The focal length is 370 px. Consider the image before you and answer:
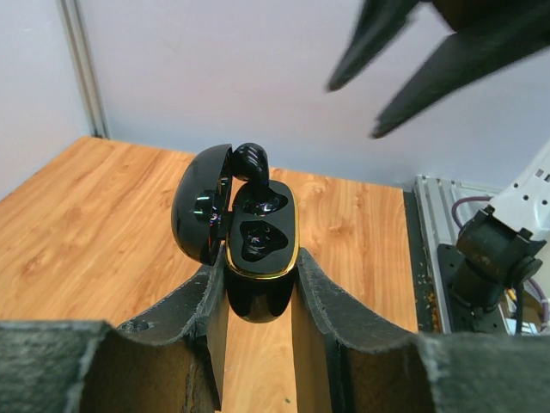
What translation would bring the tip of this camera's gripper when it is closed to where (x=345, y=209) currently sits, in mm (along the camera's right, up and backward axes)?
(133, 13, -538)

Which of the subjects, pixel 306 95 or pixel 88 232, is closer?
pixel 88 232

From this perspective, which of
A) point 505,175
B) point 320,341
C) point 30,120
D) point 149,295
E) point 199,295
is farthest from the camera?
point 505,175

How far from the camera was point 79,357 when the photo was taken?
3.2cm

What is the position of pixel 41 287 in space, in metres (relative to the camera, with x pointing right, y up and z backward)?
(-0.325, -0.113, -0.502)

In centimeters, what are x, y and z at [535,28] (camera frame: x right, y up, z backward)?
(10.5, 7.2, -15.1)

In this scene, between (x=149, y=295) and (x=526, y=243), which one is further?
(x=149, y=295)

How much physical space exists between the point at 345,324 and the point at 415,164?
0.763 metres

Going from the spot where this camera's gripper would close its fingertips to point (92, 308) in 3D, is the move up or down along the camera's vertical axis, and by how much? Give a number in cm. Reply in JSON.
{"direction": "down", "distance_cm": 11.6}

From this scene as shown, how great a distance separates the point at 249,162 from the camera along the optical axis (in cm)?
13.1

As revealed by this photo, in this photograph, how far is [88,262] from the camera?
543mm

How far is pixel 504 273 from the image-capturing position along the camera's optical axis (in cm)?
45.4

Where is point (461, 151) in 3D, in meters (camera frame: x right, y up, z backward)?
(0.370, 0.109, -0.745)

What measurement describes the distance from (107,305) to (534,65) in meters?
0.769

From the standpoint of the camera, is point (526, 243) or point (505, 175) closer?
point (526, 243)

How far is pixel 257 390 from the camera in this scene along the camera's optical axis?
16.48 inches

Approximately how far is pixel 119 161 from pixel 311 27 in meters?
0.454

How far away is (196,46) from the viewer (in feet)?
2.340

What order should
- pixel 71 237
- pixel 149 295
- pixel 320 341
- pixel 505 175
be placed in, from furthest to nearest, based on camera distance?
pixel 505 175 > pixel 71 237 > pixel 149 295 > pixel 320 341

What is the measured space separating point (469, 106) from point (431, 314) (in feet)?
1.301

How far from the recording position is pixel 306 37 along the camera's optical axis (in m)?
0.668

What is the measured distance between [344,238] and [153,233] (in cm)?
31.6

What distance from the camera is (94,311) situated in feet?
1.579

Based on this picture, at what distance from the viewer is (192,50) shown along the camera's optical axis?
0.721 metres

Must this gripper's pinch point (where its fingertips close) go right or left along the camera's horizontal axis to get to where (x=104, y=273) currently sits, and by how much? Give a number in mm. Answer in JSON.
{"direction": "left", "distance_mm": 243}

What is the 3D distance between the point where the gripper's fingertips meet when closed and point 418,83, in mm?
119

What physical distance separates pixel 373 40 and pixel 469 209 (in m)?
0.640
